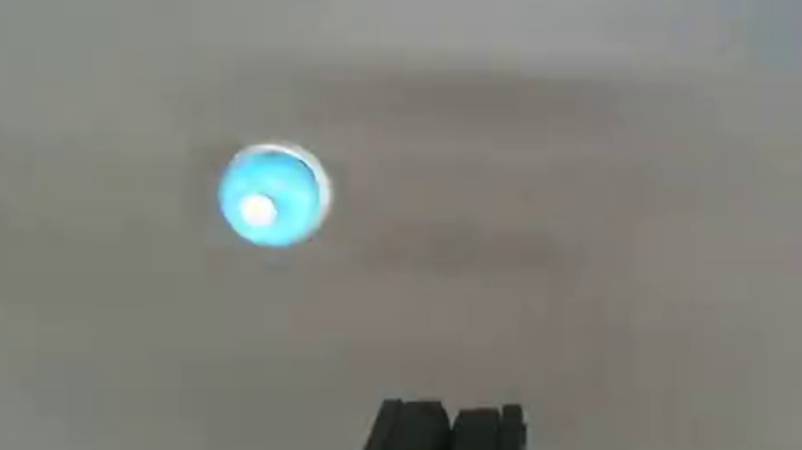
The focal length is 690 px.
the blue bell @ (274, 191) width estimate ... 7 cm
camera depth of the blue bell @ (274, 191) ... 40 cm
